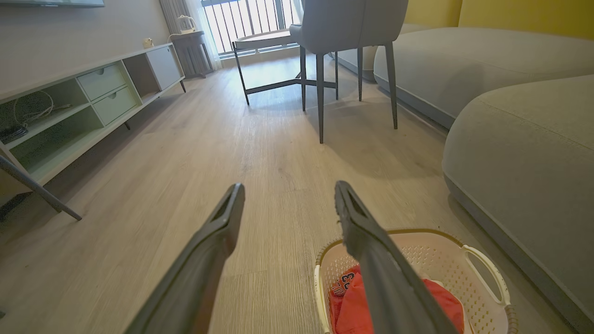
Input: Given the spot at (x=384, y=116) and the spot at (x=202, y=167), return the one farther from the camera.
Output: The spot at (x=384, y=116).
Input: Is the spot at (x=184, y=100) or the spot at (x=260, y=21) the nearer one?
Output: The spot at (x=184, y=100).
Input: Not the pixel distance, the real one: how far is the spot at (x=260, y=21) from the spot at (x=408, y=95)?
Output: 3.00 m.
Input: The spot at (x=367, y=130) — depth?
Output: 1.17 m.
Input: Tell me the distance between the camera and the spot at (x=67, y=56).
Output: 1.46 m.
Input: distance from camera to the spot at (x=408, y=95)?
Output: 1.26 m.
